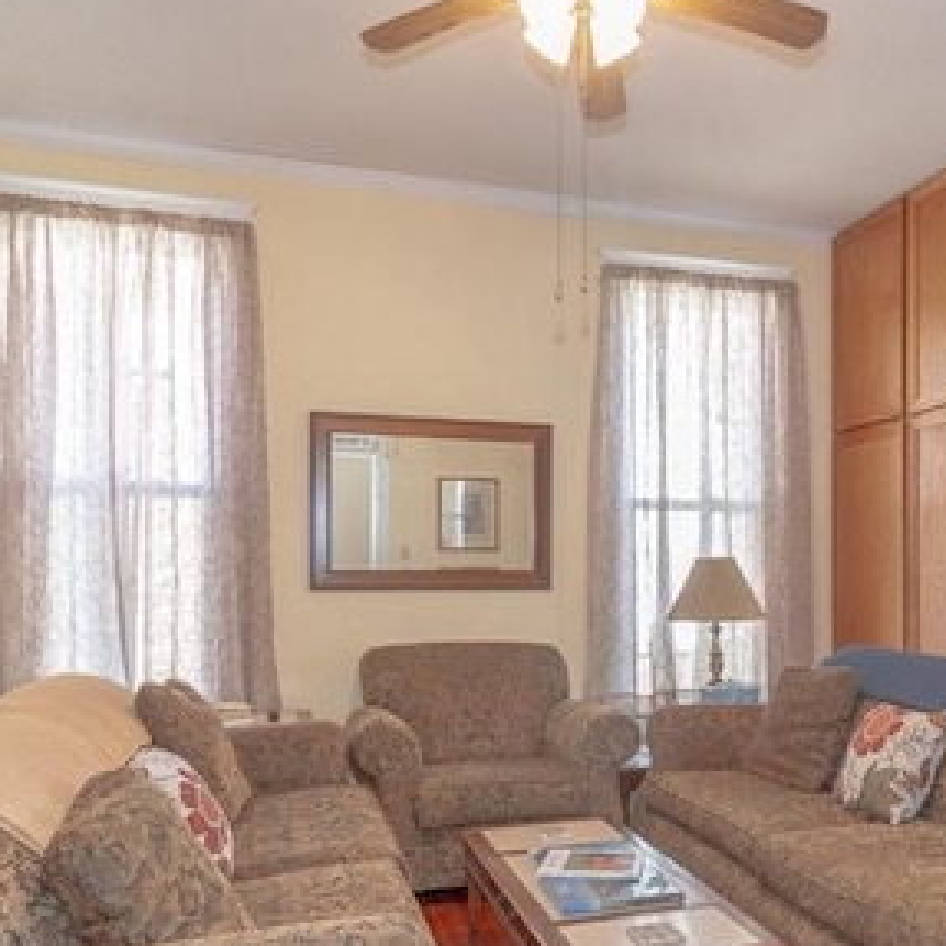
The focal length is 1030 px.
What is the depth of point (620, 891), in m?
2.461
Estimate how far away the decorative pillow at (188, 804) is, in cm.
244.9
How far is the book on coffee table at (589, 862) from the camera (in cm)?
271.8
